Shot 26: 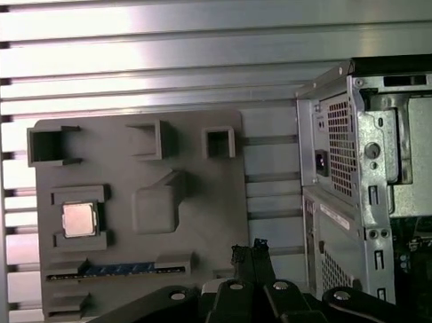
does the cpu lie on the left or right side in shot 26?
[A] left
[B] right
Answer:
A
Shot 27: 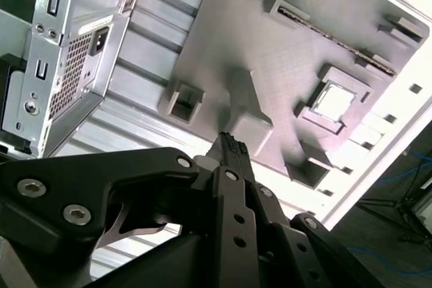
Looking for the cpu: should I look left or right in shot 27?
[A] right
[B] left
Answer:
A
